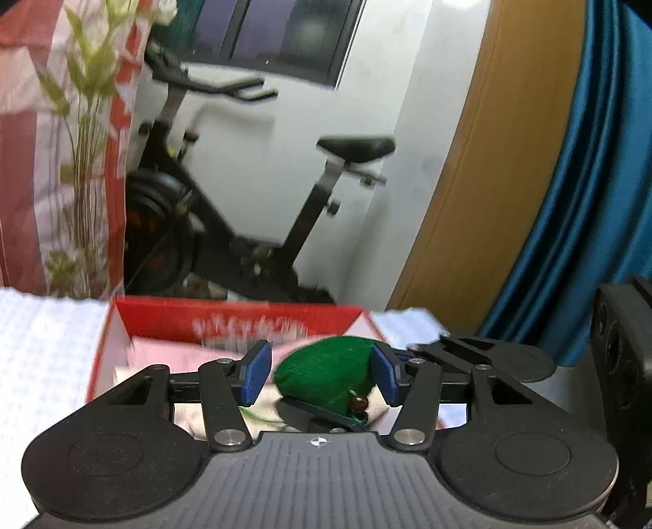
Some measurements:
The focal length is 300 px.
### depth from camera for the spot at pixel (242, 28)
Approximately 0.993 metres

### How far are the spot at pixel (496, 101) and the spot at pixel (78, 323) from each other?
Approximately 0.946 metres

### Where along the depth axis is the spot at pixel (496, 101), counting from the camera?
Approximately 0.537 metres

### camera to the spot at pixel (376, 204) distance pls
Approximately 1.217 metres

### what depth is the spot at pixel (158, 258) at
Approximately 1.020 metres

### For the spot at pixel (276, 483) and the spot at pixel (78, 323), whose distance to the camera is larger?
The spot at pixel (78, 323)

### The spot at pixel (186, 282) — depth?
Approximately 1.127 metres

